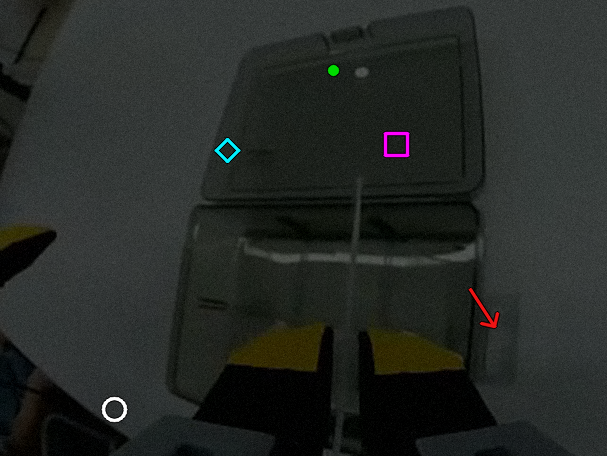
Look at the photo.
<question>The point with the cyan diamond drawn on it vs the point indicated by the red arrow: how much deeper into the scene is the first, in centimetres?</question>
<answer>7.2 centimeters</answer>
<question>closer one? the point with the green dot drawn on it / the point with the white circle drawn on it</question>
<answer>the point with the green dot drawn on it</answer>
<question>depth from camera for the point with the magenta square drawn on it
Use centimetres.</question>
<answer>20.1 centimeters</answer>
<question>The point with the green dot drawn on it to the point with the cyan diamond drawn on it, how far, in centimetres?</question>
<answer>8.4 centimeters</answer>
